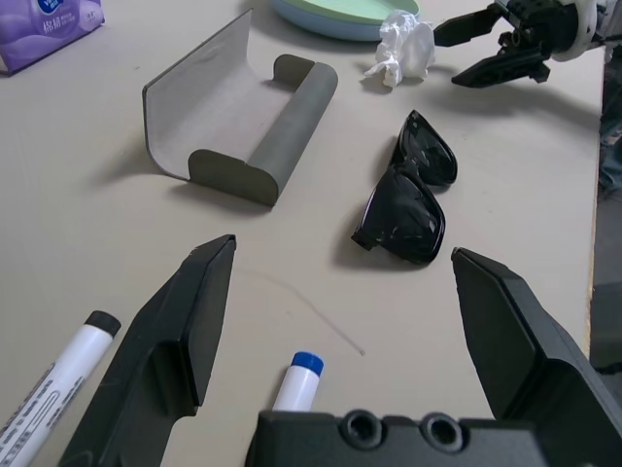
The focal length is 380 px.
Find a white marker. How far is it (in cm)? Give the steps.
Position in the image: (24, 433)
Edge pixels: (39, 379), (71, 401)
Size in pixels = √((71 − 39)² + (401 − 379)²) = 39 px
Physical size ≈ 1.4 cm
Distance from the camera = focal length × physical size / size in pixels = 380 × 1.4 / 39 = 13.6 cm
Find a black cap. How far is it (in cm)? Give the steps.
Position in the image: (100, 320)
Edge pixels: (90, 315), (119, 329)
Size in pixels = √((119 − 90)² + (329 − 315)²) = 32 px
Physical size ≈ 1.3 cm
Distance from the camera = focal length × physical size / size in pixels = 380 × 1.3 / 32 = 15.4 cm
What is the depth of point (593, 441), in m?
0.068
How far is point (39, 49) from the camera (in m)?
0.296
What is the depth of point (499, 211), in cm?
27.3
